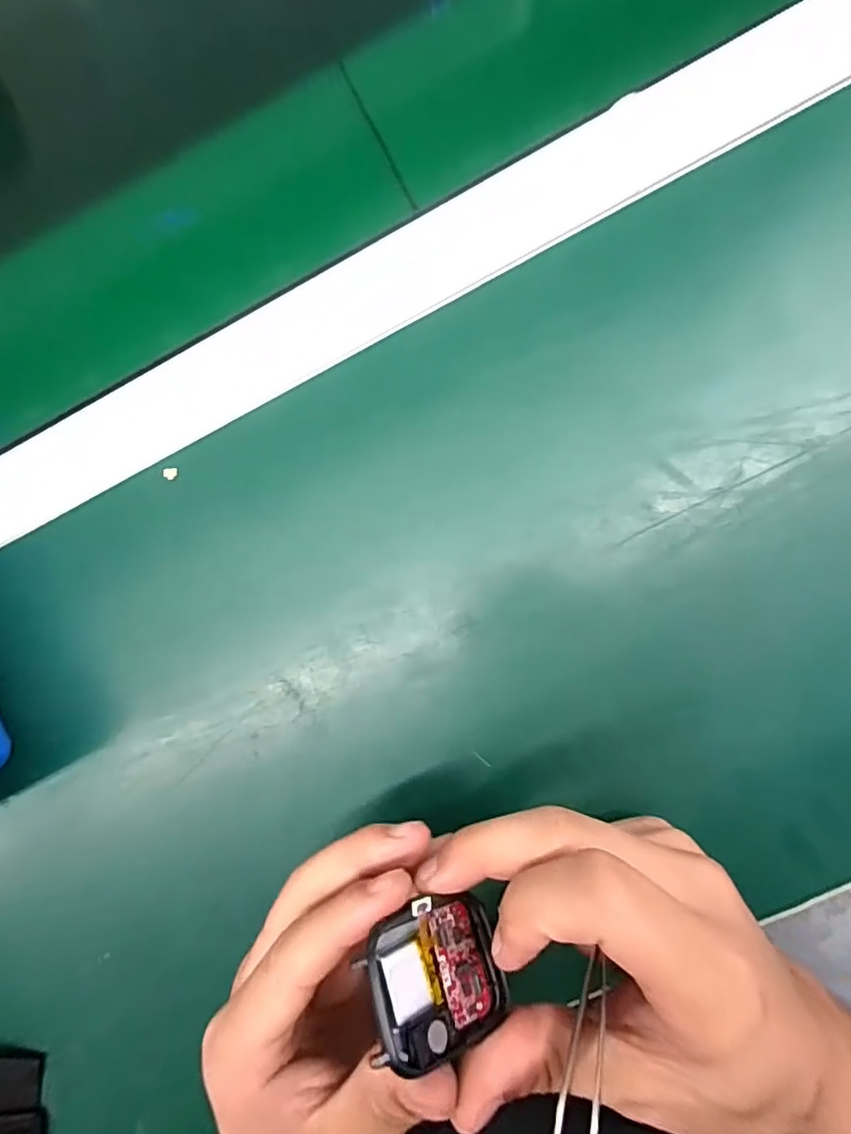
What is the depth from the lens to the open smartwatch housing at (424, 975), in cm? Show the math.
Opposite edges: (417, 896), (416, 1079)
Real size parallel to the image plane ~ 5.5 cm
Size in the image = sqrt((417 - 416)**2 + (1079 - 896)**2) = 183 px
Focal length ~ 560 px
Depth = focal length * real size / size in the image = 560 * 5.5 / 183 = 16.8 cm
